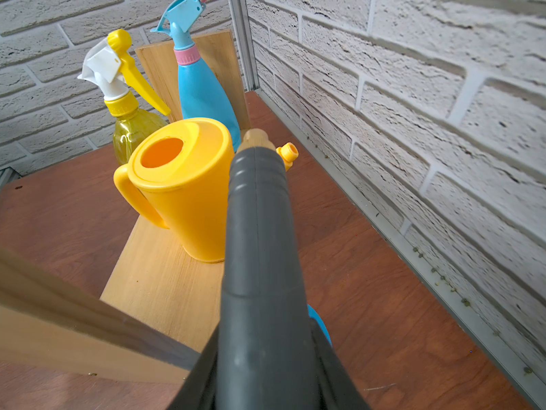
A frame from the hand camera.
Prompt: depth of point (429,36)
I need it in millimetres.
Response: Approximately 212 millimetres.

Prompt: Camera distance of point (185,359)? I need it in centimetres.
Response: Its depth is about 16.0 centimetres.

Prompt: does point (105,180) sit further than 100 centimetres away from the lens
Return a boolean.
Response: false

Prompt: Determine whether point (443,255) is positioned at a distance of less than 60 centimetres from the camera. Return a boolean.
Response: true

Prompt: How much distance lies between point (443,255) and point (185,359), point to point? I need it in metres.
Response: Approximately 0.314 metres.

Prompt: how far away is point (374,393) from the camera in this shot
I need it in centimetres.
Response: Somewhere near 23.5 centimetres.

